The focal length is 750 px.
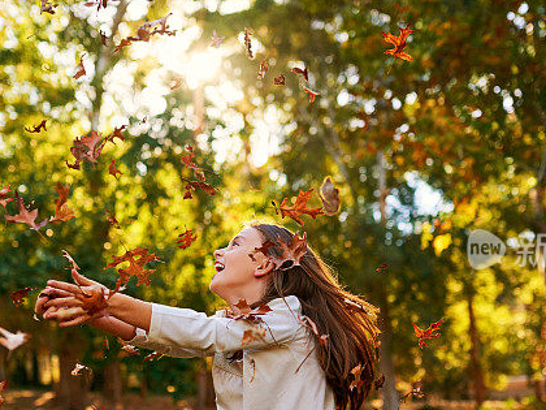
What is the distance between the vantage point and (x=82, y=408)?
2616 cm

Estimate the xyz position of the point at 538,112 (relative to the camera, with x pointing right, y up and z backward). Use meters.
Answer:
(3.56, 1.23, -10.38)

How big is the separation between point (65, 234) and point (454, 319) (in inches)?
747

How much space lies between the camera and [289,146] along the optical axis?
23890mm

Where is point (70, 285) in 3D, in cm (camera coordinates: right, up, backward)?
(-66, -26, -242)

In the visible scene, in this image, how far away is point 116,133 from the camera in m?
3.59

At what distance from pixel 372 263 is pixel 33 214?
19330 mm

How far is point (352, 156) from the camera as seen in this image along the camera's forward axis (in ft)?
75.4

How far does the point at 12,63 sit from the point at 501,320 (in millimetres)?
27342

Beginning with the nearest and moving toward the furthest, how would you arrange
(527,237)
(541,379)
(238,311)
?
(238,311) → (527,237) → (541,379)

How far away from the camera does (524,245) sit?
18.1 metres

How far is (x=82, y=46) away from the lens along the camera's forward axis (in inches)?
871

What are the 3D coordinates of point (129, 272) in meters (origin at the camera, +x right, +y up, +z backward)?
(-0.62, -0.29, -3.20)

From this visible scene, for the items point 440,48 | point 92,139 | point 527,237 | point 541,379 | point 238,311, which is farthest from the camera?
point 541,379

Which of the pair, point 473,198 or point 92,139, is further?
point 473,198

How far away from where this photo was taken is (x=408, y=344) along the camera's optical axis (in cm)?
2891

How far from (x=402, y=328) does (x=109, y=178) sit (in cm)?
1144

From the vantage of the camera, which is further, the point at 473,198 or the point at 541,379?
the point at 541,379

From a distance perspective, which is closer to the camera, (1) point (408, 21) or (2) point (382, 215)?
(1) point (408, 21)

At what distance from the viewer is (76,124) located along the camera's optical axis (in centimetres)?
2312

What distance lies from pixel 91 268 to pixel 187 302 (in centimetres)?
328

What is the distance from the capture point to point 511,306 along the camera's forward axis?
36115mm

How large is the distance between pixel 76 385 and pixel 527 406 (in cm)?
1863
